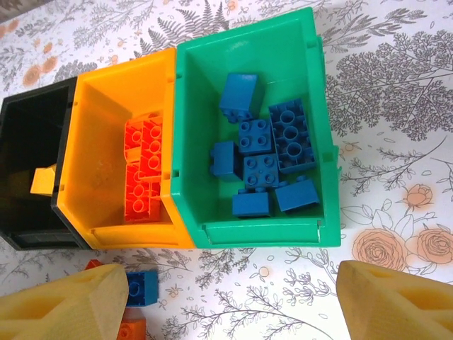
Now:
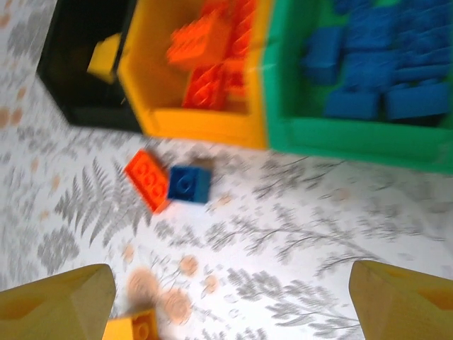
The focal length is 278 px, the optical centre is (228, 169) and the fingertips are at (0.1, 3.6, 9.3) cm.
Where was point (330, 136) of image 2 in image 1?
[239, 233]
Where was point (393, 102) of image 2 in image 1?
[280, 198]
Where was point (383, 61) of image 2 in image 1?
[270, 163]
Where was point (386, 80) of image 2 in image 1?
[275, 177]
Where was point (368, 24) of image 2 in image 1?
[253, 134]
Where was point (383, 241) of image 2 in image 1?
[305, 306]
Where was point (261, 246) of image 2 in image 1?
[211, 331]
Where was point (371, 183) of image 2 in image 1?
[285, 257]
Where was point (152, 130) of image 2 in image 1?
[96, 246]
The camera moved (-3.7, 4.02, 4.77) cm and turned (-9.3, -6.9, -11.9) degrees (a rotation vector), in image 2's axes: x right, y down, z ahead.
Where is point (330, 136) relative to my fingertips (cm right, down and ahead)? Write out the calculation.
Same point in image 1: (239, 233)
Lens distortion: small
Without the rotation = (239, 233) rotated by (9.3, 6.9, 11.9) degrees = (263, 192)
Shift in x = 263 - 330 = -67 px
Pixels from centre = 263 - 228 = 35 px
Depth = (focal length × move right - pixels from centre × move ahead) / shift = (278 × (-3.7) - 35 × 4.77) / (-67) = (-1028.6 - 166.95) / (-67) = -1195.55 / (-67) = 17.8 cm
Right of the camera = (x - centre x) × depth / focal length = (330 - 228) × 17.8 / 278 = 6.5 cm
Down from the camera = (y - centre y) × depth / focal length = (136 - 169) × 17.8 / 278 = -2.1 cm
Offset = (right, down, depth) - fingertips = (6.5, -2.1, 17.8) - (0.1, 3.6, 9.3) = (6.4, -5.7, 8.5) cm
Is that point where the fingertips would close? no
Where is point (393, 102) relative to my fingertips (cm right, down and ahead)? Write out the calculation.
Same point in image 1: (280, 198)
Lens distortion: small
Without the rotation = (280, 198) rotated by (9.3, 6.9, 11.9) degrees = (312, 167)
Shift in x = 312 - 393 = -81 px
Pixels from centre = 312 - 228 = 84 px
Depth = (focal length × move right - pixels from centre × move ahead) / shift = (278 × (-3.7) - 84 × 4.77) / (-81) = (-1028.6 - 400.68) / (-81) = -1429.28 / (-81) = 17.6 cm
Right of the camera ≈ 10.5 cm
Down from the camera ≈ -4.4 cm
Offset = (right, down, depth) - fingertips = (10.5, -4.4, 17.6) - (0.1, 3.6, 9.3) = (10.4, -8.0, 8.3) cm
Is that point where the fingertips would close? no
